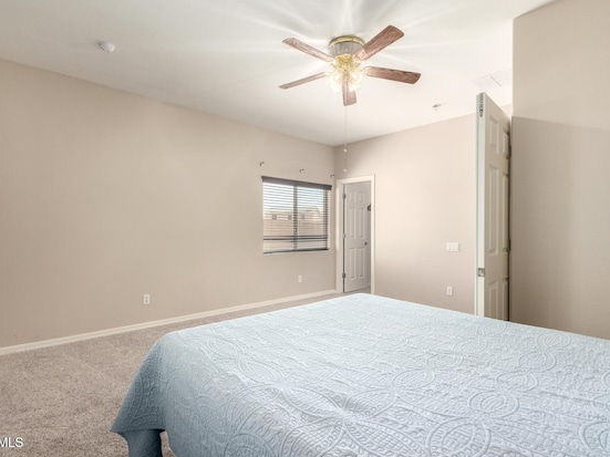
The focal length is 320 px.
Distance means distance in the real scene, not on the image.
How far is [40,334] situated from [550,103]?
4647 millimetres

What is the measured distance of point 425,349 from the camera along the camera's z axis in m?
1.37

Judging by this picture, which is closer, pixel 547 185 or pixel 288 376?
pixel 288 376

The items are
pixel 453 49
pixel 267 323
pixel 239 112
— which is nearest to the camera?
pixel 267 323

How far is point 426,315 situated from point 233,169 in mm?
3398

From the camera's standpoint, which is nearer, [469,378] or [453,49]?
[469,378]

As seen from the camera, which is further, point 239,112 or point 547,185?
point 239,112

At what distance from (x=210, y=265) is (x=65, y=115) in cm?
226

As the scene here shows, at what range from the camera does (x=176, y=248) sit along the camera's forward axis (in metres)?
3.96

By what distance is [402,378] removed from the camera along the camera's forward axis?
1079 millimetres

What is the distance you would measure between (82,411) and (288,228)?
3.59m

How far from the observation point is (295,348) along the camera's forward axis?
1.37 meters

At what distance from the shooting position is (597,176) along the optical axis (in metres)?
1.97

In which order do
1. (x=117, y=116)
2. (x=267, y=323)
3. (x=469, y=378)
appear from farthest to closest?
1. (x=117, y=116)
2. (x=267, y=323)
3. (x=469, y=378)

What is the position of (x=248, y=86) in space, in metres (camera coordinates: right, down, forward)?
(-0.60, -1.50, 3.40)

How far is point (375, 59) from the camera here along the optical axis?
2.85 m

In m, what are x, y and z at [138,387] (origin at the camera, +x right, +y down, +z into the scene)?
(-0.74, 0.71, 1.43)

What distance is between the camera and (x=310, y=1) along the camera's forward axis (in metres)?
2.09

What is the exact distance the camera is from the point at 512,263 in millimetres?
2371

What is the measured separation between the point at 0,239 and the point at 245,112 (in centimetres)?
287

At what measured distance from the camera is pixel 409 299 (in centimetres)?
490

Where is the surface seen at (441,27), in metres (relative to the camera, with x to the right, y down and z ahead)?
(0.99, -1.48, 2.37)

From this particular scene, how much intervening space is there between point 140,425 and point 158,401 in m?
0.14
